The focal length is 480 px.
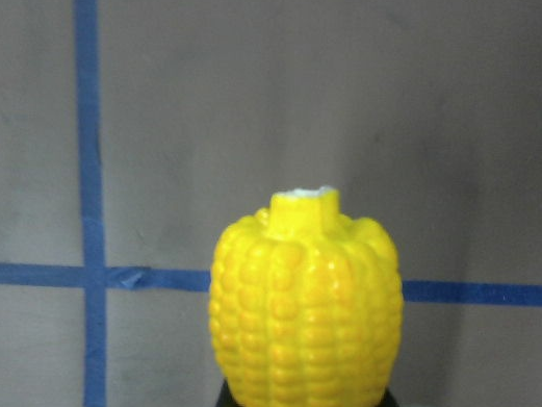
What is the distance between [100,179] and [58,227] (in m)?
0.029

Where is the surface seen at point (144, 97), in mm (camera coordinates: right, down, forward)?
(-54, -45, 207)

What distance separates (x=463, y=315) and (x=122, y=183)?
0.537ft

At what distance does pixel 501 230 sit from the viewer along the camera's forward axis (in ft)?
0.702

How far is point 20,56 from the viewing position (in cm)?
20.4

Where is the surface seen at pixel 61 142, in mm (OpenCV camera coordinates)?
(-91, -27, 209)

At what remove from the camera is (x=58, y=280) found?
0.217 m

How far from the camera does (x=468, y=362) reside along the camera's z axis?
222 mm

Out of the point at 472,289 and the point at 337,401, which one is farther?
the point at 472,289

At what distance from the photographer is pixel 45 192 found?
212 mm

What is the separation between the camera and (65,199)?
0.212 metres

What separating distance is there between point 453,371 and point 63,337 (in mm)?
180

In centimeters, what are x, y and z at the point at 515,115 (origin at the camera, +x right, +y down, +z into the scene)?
(10.4, -3.8, 20.8)

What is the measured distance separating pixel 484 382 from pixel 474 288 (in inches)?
1.79

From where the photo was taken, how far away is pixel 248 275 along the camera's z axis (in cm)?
10.4

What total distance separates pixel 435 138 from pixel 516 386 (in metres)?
0.121

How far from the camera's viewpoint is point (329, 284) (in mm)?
102

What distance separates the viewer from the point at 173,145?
0.209m

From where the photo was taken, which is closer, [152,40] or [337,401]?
[337,401]

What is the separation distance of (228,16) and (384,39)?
66mm

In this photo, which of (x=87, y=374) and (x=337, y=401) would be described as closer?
(x=337, y=401)
